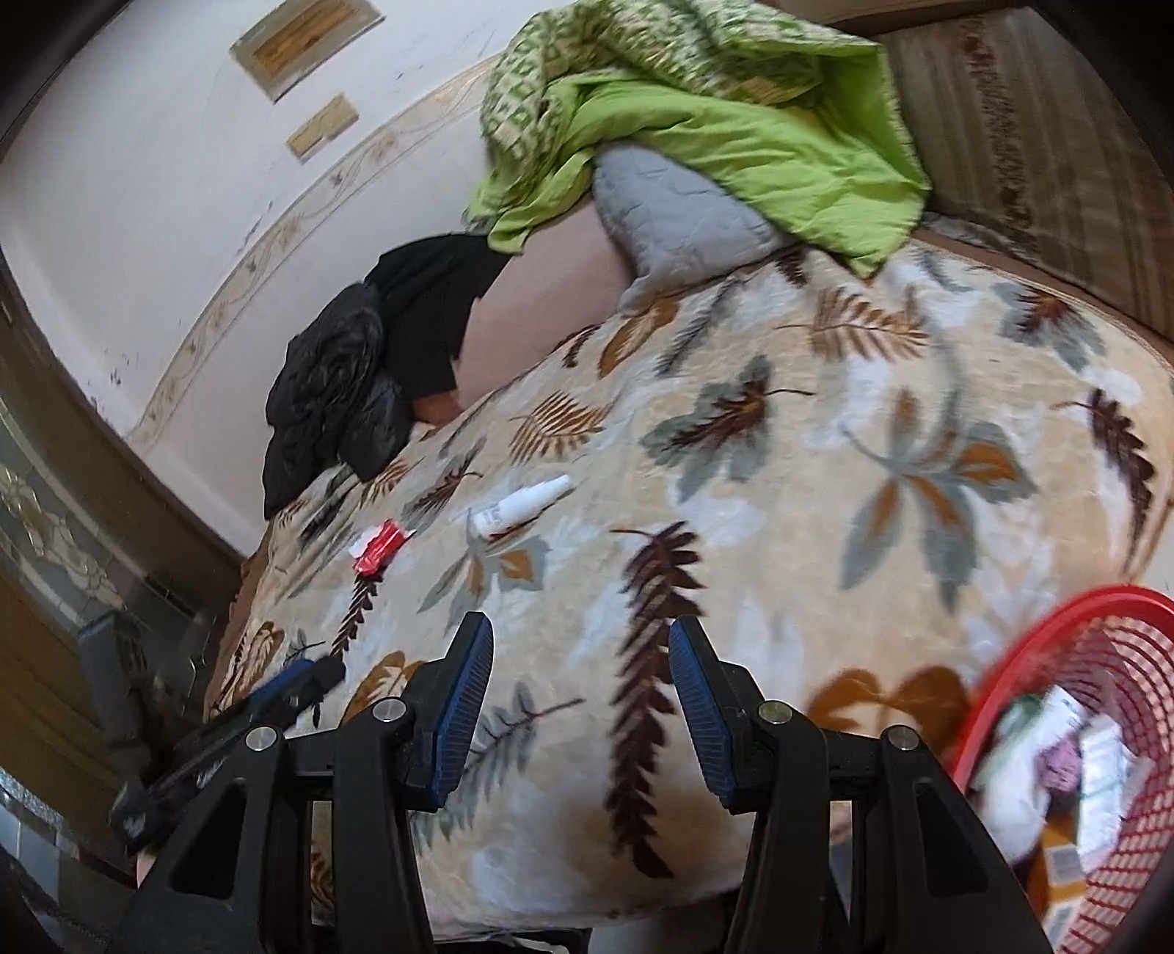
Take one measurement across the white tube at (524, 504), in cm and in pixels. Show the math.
Physical span ≈ 10.4 cm
Edge pixels: (473, 533), (571, 480)
Span in the image = sqrt((571 - 473)^2 + (533 - 480)^2) = 111 px
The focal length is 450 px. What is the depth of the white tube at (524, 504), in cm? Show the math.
Depth = focal length * physical span / span in the image = 450 * 10.4 / 111 = 42.2 cm
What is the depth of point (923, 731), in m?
0.151
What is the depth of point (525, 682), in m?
0.286
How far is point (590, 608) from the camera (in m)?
0.305
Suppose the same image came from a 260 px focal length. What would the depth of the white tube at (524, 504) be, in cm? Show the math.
Depth = focal length * physical span / span in the image = 260 * 10.4 / 111 = 24.4 cm
